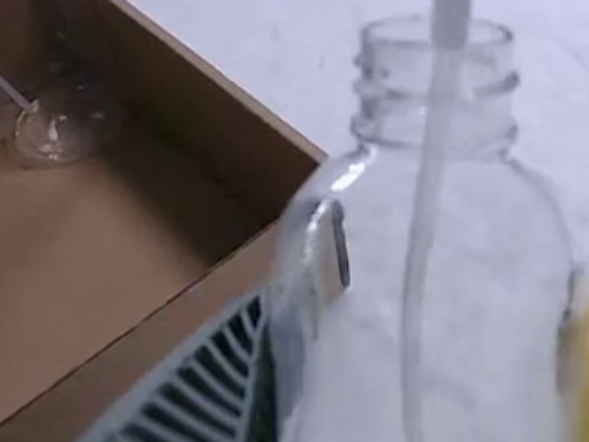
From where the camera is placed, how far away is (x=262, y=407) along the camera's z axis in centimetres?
12.6

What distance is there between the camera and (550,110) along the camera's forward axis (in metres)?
0.302

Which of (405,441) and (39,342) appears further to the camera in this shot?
(39,342)

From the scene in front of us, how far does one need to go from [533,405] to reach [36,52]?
0.227 metres

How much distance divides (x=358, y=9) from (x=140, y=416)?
0.951ft

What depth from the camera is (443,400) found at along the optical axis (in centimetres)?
12.5

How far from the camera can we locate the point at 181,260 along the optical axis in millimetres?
279

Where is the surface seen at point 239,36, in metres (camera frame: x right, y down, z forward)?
(-0.025, -0.085, 0.368)

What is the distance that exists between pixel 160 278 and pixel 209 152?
47 millimetres

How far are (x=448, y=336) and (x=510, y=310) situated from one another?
0.011 meters

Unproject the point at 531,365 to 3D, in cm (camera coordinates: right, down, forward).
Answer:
(3.7, 2.3, 12.4)

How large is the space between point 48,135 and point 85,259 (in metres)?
0.054

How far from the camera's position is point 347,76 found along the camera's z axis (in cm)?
33.8

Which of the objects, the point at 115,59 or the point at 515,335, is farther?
the point at 115,59

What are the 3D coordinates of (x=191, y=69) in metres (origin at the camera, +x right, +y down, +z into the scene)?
(-0.033, -0.049, 0.260)

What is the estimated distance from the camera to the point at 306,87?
0.336 metres

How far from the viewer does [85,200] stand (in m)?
0.305

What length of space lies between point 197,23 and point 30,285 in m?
0.154

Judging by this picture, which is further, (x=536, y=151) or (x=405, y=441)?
(x=536, y=151)

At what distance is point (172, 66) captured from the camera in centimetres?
27.1

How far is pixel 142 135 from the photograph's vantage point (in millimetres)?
321
